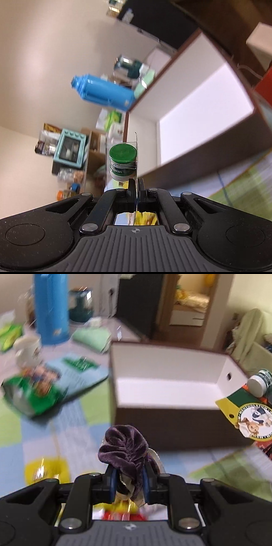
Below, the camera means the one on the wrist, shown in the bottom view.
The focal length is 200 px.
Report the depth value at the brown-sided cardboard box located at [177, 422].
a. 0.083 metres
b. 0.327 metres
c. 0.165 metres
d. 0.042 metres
b
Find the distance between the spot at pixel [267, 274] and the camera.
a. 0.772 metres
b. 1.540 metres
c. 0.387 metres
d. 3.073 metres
b
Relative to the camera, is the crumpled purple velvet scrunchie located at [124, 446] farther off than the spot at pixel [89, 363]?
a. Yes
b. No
b
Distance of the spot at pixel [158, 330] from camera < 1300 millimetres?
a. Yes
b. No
b
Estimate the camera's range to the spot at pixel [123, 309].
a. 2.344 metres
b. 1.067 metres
b
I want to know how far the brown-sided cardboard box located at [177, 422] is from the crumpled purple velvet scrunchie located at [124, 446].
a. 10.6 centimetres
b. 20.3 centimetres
b
